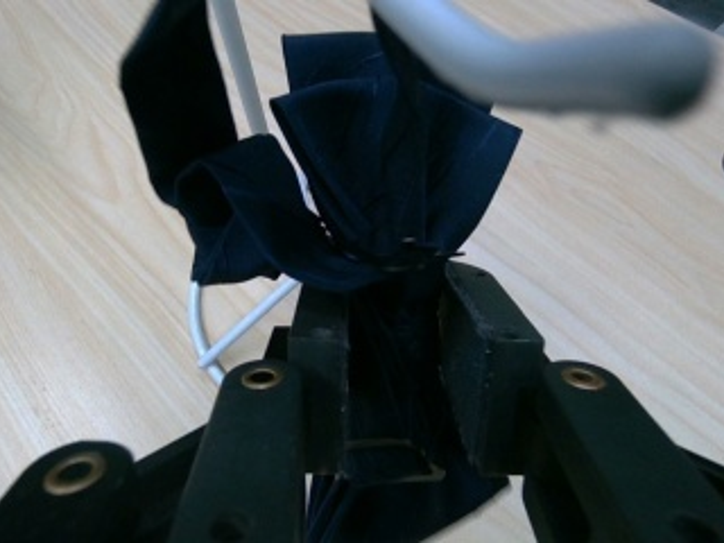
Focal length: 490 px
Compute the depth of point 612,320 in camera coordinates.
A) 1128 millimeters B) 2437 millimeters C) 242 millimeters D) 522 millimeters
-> C)
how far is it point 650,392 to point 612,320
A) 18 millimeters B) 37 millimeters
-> B)
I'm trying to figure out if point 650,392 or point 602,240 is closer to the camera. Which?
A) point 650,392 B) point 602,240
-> A)
